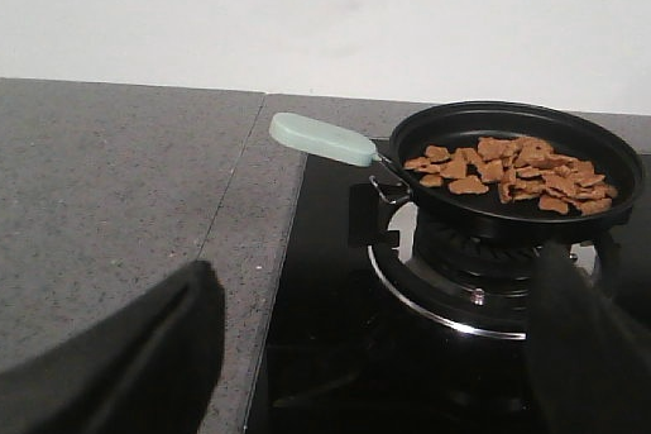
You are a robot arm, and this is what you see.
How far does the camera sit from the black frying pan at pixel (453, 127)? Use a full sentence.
Measured from the camera, the black frying pan at pixel (453, 127) is 47.0 cm away.
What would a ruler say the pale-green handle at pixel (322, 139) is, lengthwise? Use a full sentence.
The true length of the pale-green handle at pixel (322, 139), not its pixel size, is 6.5 cm.
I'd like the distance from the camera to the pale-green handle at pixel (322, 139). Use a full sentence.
Measured from the camera, the pale-green handle at pixel (322, 139) is 35.4 cm away.
